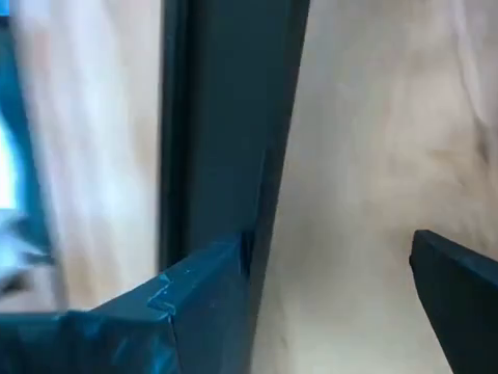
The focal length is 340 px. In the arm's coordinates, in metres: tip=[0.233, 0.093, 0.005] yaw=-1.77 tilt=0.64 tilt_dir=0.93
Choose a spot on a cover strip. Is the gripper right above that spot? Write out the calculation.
Cover strip: at (232, 115)
Where the gripper would land: (354, 234)
Offset right in the picture ~ -0.055 m
Offset up in the picture ~ 0.046 m
Picture right, in the arm's axes = (cos(yaw), sin(yaw)) = (cos(-1.77), sin(-1.77)) = (-0.198, -0.980)
Picture up, in the arm's axes = (-sin(yaw), cos(yaw)) = (0.980, -0.198)
Move = offset right * picture right + offset up * picture up = -0.055 * (-0.198, -0.980) + 0.046 * (0.980, -0.198) = (0.056, 0.045) m
Target = tip + move = (0.233, 0.093) + (0.056, 0.045) = (0.289, 0.138) m
Distance to move = sqrt(0.056**2 + 0.045**2) = 0.072 m
Lined up (within 0.02 m)? 0.072 >= 0.02, so no
